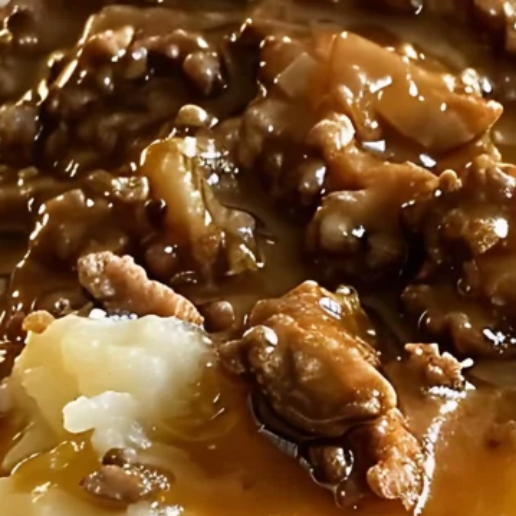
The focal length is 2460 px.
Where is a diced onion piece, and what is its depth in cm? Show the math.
Location: (406, 95)
Endpoints: (331, 61), (483, 131)
Apparent span = √((483 - 331)² + (131 - 61)²) = 167 px
Real span ≈ 2.2 cm
Distance from the camera = focal length · real span / apparent span = 2460 · 2.2 / 167 = 32.4 cm
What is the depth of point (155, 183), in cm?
31.2
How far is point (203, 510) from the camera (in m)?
0.282
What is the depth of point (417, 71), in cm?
32.4
